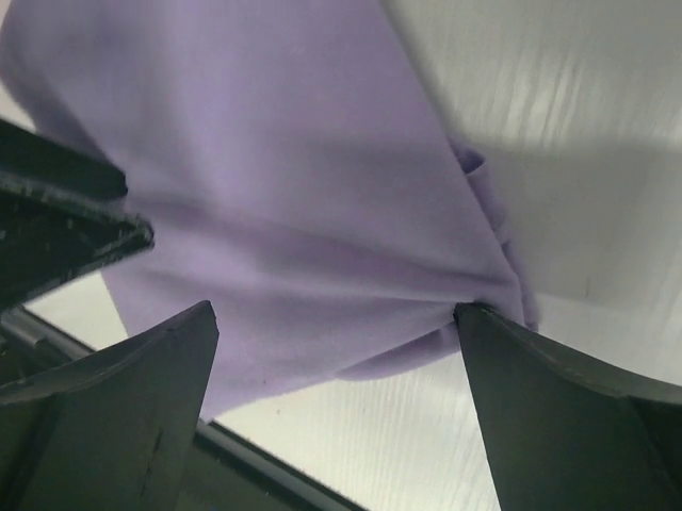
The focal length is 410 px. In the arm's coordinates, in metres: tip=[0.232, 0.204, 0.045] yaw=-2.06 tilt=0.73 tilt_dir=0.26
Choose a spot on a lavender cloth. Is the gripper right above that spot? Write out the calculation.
Lavender cloth: pixel (302, 185)
Spot straight below the gripper: (369, 289)
Offset right in the picture: about -0.032 m
Offset up in the picture: about 0.039 m
Picture right, in the arm's axes = (cos(yaw), sin(yaw)) = (cos(-2.06), sin(-2.06)) = (-0.470, -0.883)
Picture up, in the arm's axes = (-sin(yaw), cos(yaw)) = (0.883, -0.470)
Move = offset right * picture right + offset up * picture up = -0.032 * (-0.470, -0.883) + 0.039 * (0.883, -0.470) = (0.049, 0.010) m
Goal = tip + move = (0.232, 0.204) + (0.049, 0.010) = (0.281, 0.214) m
Distance to move = sqrt(0.049^2 + 0.010^2) = 0.050 m
Lined up (within 0.02 m)? 0.050 >= 0.02, so no
